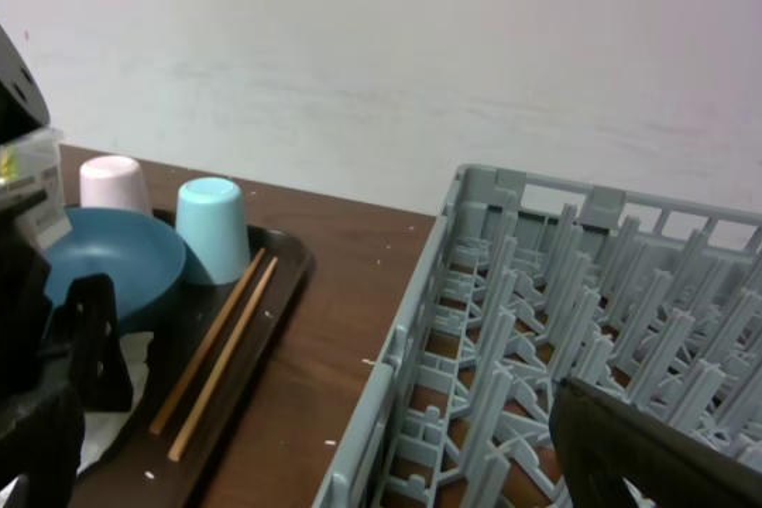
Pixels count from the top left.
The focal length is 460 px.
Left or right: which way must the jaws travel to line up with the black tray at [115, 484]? left
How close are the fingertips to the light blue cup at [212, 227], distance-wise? 13.0 inches
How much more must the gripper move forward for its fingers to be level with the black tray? 4.1 inches
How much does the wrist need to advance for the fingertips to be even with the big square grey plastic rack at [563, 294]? 9.8 inches
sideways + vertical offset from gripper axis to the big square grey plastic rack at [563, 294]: right 7.7 inches, then down 4.4 inches
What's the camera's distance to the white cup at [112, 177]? 17.3 inches
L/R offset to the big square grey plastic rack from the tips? right 7.7 inches
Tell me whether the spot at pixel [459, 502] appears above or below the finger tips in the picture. below
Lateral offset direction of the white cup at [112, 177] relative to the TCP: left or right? left
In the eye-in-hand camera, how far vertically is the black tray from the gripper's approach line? down 6.0 inches
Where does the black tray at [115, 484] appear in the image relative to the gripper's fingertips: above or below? below
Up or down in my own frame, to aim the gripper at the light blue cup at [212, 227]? down
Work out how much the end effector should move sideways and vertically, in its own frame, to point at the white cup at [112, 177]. left 7.9 inches, then down 1.8 inches
